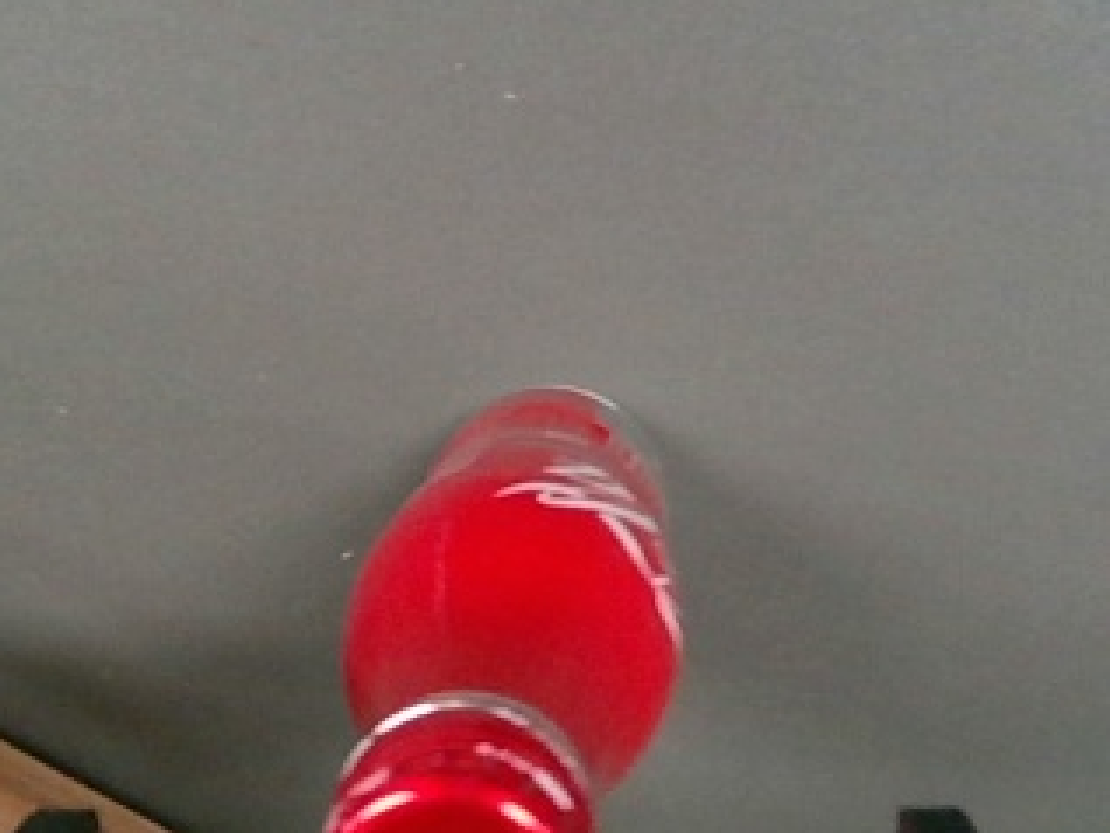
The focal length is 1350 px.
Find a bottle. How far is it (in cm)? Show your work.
Location: (509, 635)
Opposite edges: (344, 662), (650, 738)
Span in the image = √((650 - 344)² + (738 - 662)²) = 315 px
Real span ≈ 4.7 cm
Distance from the camera = focal length × real span / span in the image = 1350 × 4.7 / 315 = 20.1 cm
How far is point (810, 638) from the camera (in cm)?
31.8
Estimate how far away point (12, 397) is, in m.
0.313
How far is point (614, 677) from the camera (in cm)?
19.2
